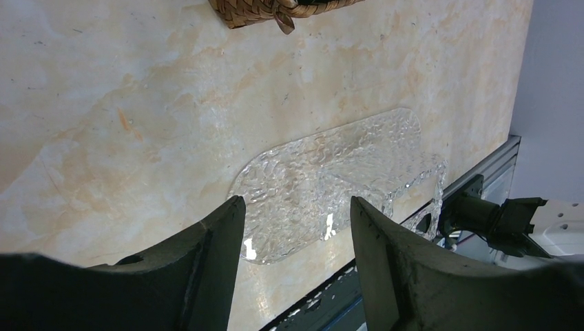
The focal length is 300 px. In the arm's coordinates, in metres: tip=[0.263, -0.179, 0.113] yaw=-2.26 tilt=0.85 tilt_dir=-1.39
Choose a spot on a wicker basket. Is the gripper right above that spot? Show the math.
Wicker basket: at (242, 13)
Spot straight below the gripper: (216, 161)
Gap right in the image ~ 0.009 m
Gap up in the image ~ 0.101 m
Image right, in the arm's axes = (cos(yaw), sin(yaw)) = (cos(-2.26), sin(-2.26)) = (-0.636, -0.772)
Image up, in the arm's axes = (-sin(yaw), cos(yaw)) = (0.772, -0.636)
Move = gap right * image right + gap up * image up = 0.009 * (-0.636, -0.772) + 0.101 * (0.772, -0.636) = (0.072, -0.071) m
Target = tip + move = (0.263, -0.179) + (0.072, -0.071) = (0.335, -0.250) m
Length of the move = sqrt(0.072**2 + (-0.071)**2) = 0.101 m
Lined up (within 0.02 m)? 0.101 >= 0.02, so no
